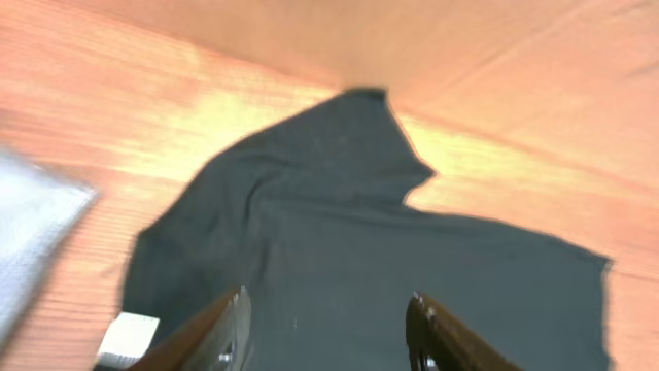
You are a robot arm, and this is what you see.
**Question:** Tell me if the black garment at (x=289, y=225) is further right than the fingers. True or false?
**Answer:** False.

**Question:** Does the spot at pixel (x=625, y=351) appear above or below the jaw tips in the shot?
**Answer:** Below.

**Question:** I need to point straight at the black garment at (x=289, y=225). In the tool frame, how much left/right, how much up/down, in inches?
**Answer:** Left 1.7 in and down 4.8 in.

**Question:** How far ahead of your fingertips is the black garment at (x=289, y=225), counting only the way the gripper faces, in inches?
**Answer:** Roughly 9.2 in.

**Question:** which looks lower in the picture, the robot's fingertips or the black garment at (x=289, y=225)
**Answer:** The robot's fingertips.

